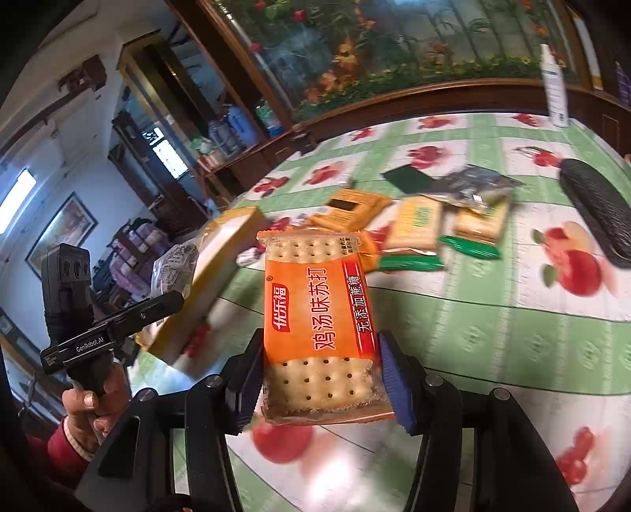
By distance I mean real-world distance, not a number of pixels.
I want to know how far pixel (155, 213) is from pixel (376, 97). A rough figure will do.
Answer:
About 174 in apart.
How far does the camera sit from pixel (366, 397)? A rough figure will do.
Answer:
Estimated at 4 in.
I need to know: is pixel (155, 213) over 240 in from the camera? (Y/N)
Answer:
N
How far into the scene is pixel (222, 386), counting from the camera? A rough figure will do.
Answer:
Approximately 3 in.
